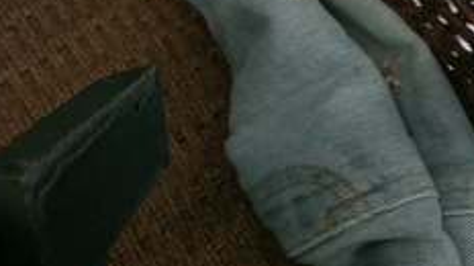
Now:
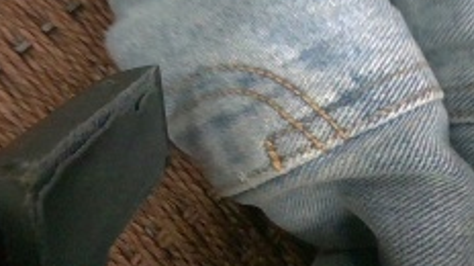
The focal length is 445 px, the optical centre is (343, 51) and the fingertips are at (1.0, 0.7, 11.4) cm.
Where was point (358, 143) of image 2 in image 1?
[381, 216]
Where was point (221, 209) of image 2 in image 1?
out of view
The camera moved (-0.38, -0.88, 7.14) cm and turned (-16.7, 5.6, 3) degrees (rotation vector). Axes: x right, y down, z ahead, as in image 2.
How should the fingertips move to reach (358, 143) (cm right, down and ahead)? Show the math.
Match in image 1: (381, 216)
Lens distortion: small
Corrected for the turn = (381, 216) rotated by (16.7, -5.6, -3) degrees = (341, 78)
Shift in y = 78 − 143 = -65 px
Pixels from centre = 78 − 51 = 27 px
Depth = (focal length × move down − pixels from centre × move ahead) / shift = (445 × (-0.88) − 27 × 7.14) / (-65) = (-391.6 − 192.78) / (-65) = -584.38 / (-65) = 9.0 cm
Right of the camera = (x − centre x) × depth / focal length = (358 − 343) × 9.0 / 445 = 0.3 cm
Down from the camera = (y − centre y) × depth / focal length = (143 − 51) × 9.0 / 445 = 1.9 cm
From the fingertips = (right, down, depth) − fingertips = (0.3, 1.9, 9.0) − (1.0, 0.7, 11.4) = (-0.7, 1.2, -2.4) cm
Would the fingertips close on that exact spot? maybe
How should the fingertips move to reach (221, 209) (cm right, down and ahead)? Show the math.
Match in image 1: out of view, so can't triangulate
Depth ≈ 15.9 cm
Right of the camera = (x − centre x) × depth / focal length = (221 − 343) × 15.9 / 445 = -4.4 cm
Down from the camera = (y − centre y) × depth / focal length = (209 − 51) × 15.9 / 445 = 5.6 cm
From the fingertips = (right, down, depth) − fingertips = (-4.4, 5.6, 15.9) − (1.0, 0.7, 11.4) = (-5.4, 4.9, 4.5) cm
Would the fingertips close on that exact spot? no
